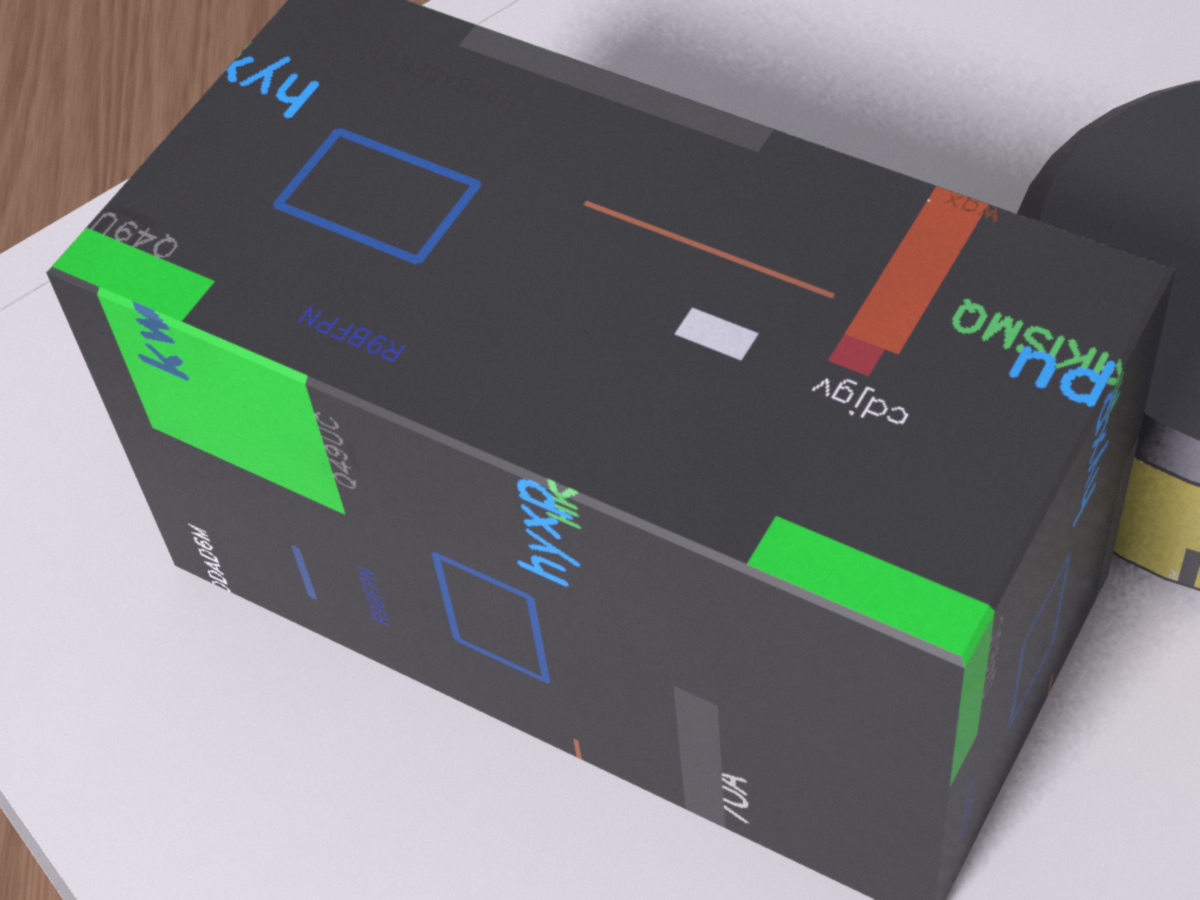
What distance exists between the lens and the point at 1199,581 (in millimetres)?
327

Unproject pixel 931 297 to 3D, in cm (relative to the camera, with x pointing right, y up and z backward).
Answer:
(4.2, 1.9, -27.5)

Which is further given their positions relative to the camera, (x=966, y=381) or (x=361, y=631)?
(x=361, y=631)

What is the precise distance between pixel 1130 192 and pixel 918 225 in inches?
2.68

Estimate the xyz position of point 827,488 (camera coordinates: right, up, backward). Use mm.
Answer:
(27, -5, -259)

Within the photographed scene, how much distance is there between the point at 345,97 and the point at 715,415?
3.03 inches

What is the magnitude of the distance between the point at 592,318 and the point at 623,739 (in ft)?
0.220

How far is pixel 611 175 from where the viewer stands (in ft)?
0.955

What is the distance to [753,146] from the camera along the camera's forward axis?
0.959 feet

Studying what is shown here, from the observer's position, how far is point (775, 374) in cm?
27.0

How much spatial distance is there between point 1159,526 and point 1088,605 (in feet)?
0.054

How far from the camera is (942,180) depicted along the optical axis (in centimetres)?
38.6

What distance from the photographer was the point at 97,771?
330mm

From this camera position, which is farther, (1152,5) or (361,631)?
(1152,5)

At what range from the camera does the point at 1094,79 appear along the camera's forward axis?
1.305ft

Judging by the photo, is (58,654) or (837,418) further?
(58,654)

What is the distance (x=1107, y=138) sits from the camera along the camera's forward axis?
0.342m

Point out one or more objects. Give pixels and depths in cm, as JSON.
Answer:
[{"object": "box", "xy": [626, 421], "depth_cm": 26.7}]
